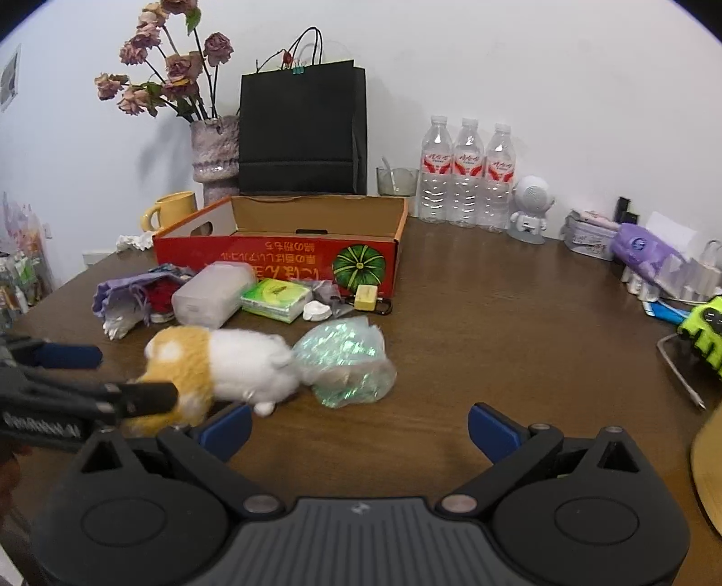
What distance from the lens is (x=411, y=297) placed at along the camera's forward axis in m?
0.394

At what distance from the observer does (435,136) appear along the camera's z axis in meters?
0.608

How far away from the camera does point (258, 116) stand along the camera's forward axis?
1.975 ft

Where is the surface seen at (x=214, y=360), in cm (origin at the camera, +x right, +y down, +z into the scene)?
(-10.3, 4.6, 21.8)

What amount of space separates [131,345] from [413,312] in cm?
31.5

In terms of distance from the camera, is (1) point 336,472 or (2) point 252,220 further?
(2) point 252,220

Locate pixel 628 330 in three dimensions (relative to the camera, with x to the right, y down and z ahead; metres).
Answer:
(0.349, 0.039, 0.336)

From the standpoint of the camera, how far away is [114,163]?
0.855 metres

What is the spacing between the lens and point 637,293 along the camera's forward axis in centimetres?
42.5

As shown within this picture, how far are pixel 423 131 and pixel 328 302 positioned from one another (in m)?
0.483

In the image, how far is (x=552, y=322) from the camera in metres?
0.351

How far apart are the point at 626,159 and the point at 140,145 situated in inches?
51.00

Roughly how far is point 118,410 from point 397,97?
71.2cm

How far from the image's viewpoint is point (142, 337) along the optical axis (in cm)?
31.3

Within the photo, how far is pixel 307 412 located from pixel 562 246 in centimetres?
62.3

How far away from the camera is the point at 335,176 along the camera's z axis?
0.617m

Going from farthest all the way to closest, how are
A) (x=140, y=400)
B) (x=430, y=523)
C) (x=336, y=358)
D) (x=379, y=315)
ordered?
1. (x=379, y=315)
2. (x=336, y=358)
3. (x=140, y=400)
4. (x=430, y=523)

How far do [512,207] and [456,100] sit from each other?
0.824ft

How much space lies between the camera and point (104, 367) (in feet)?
0.875

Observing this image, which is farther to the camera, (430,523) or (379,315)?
(379,315)

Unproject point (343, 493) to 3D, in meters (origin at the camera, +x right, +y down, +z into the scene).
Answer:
(-0.011, 0.120, 0.176)

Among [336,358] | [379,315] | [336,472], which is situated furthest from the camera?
[379,315]

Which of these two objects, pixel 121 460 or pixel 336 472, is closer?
pixel 121 460
